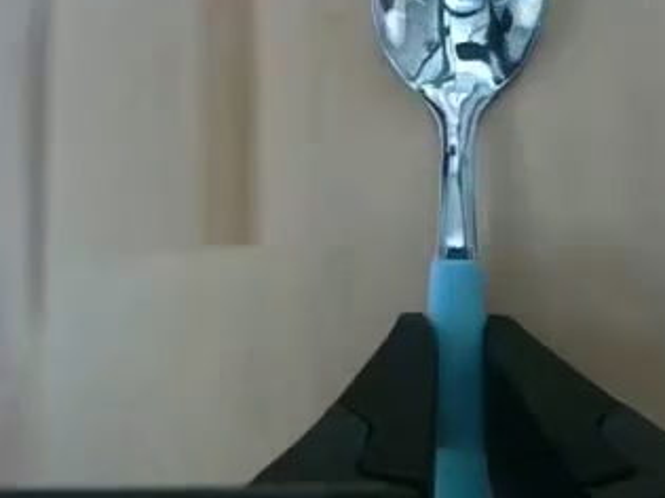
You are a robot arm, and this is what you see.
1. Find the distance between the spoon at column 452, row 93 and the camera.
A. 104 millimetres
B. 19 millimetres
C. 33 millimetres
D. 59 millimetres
A
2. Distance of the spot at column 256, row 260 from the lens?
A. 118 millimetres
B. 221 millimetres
A
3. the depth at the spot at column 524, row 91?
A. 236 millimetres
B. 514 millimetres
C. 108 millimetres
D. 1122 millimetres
C
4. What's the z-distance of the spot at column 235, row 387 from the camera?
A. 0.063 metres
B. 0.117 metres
B
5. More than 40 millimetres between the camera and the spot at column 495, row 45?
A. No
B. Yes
B
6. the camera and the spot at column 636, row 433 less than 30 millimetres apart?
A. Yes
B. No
B
